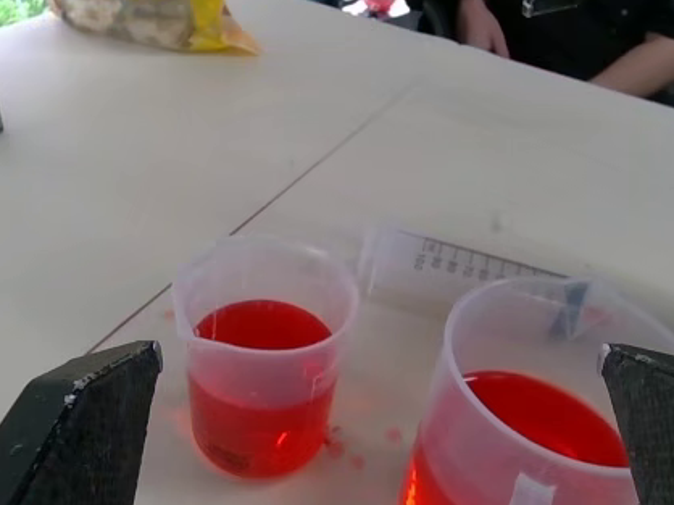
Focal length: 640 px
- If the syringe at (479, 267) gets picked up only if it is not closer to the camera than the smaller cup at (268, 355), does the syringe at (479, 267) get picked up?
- Yes
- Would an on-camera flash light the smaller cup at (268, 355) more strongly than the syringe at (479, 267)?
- Yes
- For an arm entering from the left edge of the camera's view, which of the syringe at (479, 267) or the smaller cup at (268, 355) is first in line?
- The smaller cup
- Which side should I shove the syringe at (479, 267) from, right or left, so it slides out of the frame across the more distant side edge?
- Right
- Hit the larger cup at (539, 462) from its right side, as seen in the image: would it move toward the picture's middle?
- Yes
